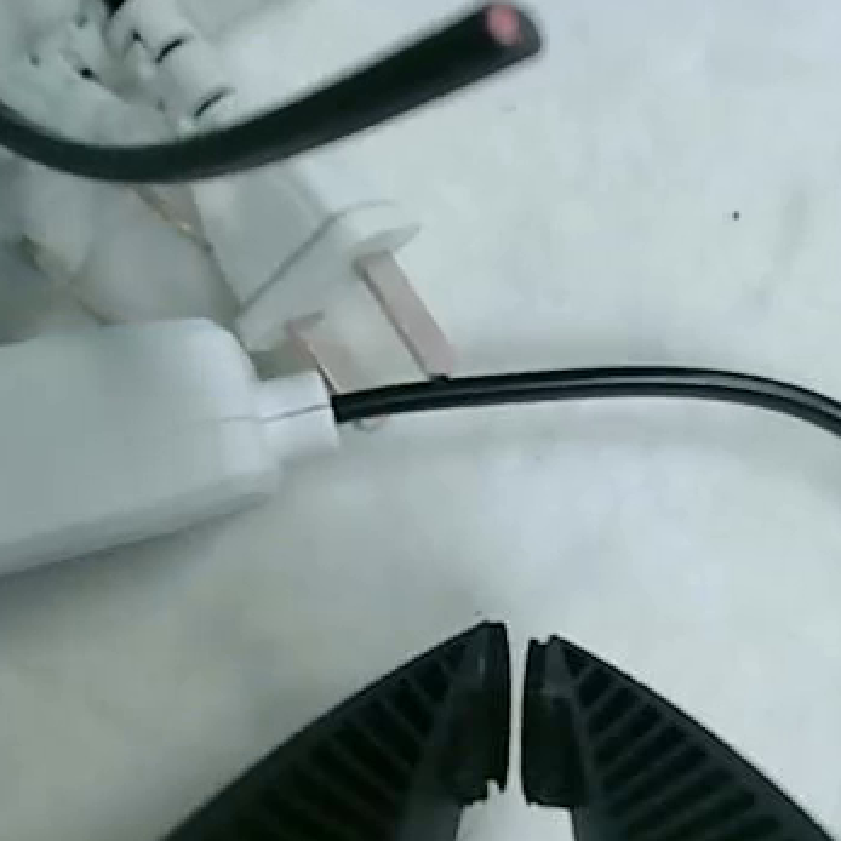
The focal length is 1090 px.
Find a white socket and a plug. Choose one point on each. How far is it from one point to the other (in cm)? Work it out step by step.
White socket: at (6, 468), depth ≈ 11.9 cm
Plug: at (345, 272), depth ≈ 12.8 cm
Difference across the image ≈ 4.2 cm
Depth difference = 12.8 - 11.9 = 0.9 cm
Total distance = √(difference across the image² + depth difference²) = √(4.2² + 0.9²) = 4.3 cm
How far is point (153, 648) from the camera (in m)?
0.122
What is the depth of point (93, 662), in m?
0.121
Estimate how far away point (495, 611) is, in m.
0.127
